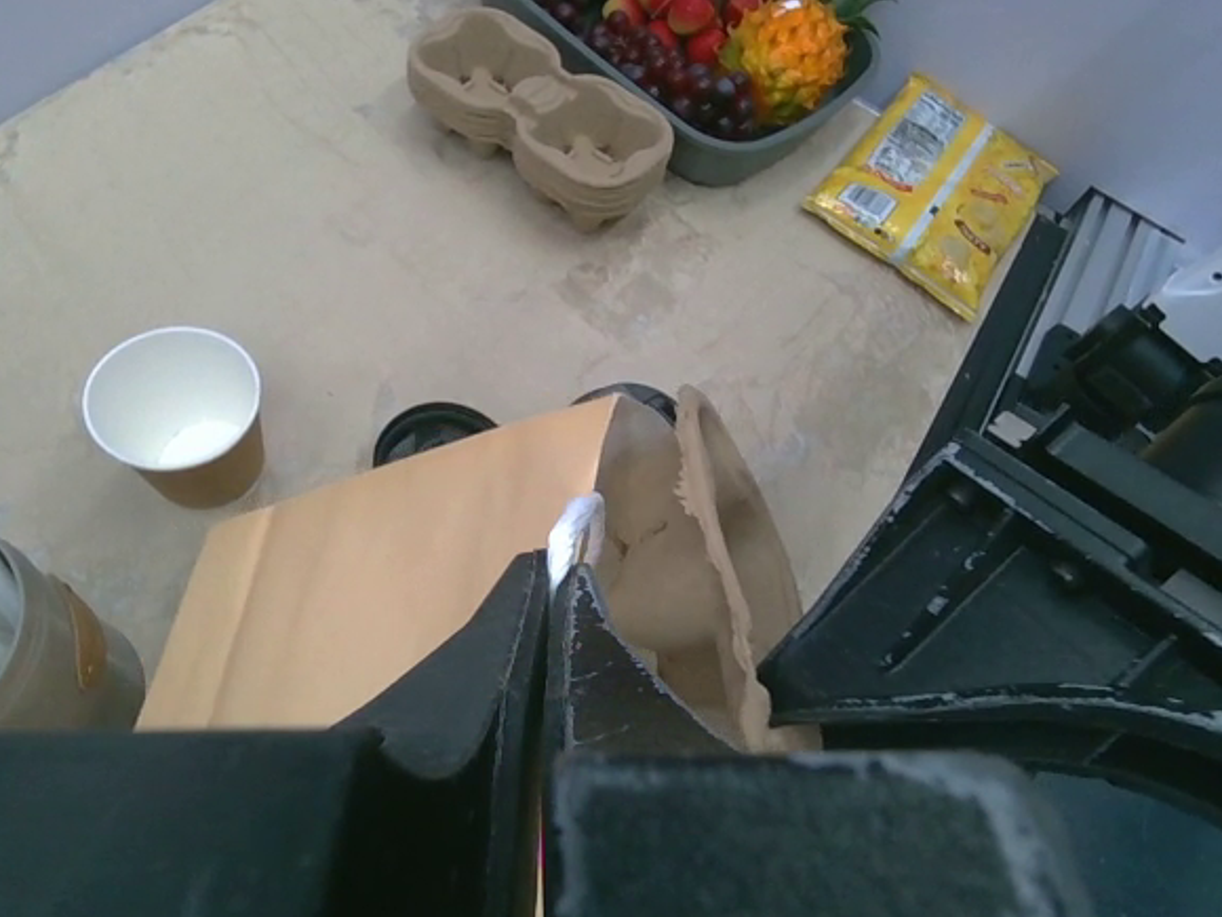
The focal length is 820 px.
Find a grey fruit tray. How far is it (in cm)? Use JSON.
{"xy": [755, 148], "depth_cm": 65.2}
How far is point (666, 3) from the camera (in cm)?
72.1
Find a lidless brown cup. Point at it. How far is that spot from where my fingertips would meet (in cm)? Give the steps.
Where the fingertips would meet: at (551, 572), depth ≈ 14.8 cm
Lidless brown cup: at (173, 412), depth ≈ 47.7 cm
Forward = object depth - fingertip depth = 47.7 - 14.8 = 32.9 cm
Right of the fingertips ≈ -23.9 cm
Down from the fingertips ≈ -3.9 cm
Total distance = √(forward² + right² + down²) = √(32.9² + (-23.9)² + (-3.9)²) = 40.9 cm
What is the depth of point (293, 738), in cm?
3.4
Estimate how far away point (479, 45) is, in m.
0.664
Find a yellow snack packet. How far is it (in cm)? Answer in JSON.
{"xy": [938, 161], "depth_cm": 74.3}
